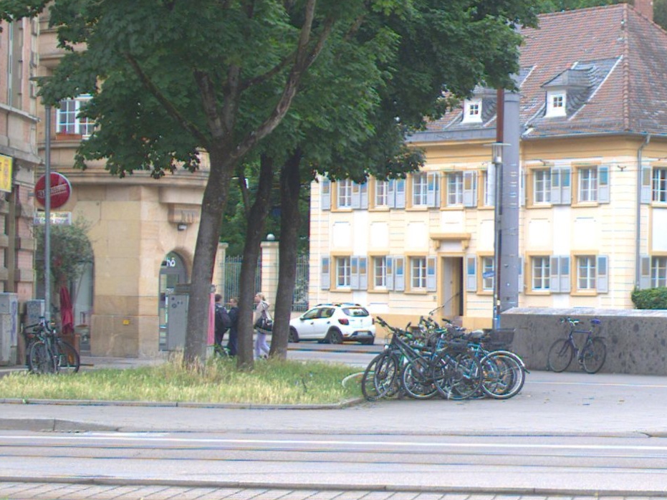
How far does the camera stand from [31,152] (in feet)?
164

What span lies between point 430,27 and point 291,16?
22.7 feet

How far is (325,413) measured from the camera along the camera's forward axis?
27.6 m

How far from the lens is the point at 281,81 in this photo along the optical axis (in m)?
33.6

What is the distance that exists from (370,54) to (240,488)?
18.0 metres

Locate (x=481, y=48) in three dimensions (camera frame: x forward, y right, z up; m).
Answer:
(42.26, 2.56, 3.45)

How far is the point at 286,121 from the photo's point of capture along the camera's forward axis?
3655 cm

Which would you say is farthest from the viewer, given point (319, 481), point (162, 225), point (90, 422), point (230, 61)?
point (162, 225)

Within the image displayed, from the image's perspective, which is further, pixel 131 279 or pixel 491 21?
pixel 131 279

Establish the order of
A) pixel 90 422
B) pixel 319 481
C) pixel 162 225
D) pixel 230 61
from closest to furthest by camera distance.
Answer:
pixel 319 481 → pixel 90 422 → pixel 230 61 → pixel 162 225

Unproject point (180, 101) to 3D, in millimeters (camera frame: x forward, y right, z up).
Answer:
(36331, -2254, 2169)

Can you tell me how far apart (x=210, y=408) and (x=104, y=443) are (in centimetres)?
634

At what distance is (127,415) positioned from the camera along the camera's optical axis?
87.9ft

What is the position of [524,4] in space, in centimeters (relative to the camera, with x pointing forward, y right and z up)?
(4363, 339, 433)

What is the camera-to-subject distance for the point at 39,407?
2756 cm

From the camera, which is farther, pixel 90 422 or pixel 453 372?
pixel 453 372

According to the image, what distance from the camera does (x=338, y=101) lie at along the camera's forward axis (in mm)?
33969

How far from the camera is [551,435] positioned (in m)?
24.8

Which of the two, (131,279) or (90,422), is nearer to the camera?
(90,422)

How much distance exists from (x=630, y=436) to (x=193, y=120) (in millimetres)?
13893

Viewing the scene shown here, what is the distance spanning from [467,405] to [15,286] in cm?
2095

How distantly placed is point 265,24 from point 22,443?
11162 mm

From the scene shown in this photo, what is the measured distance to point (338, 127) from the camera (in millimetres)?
37973
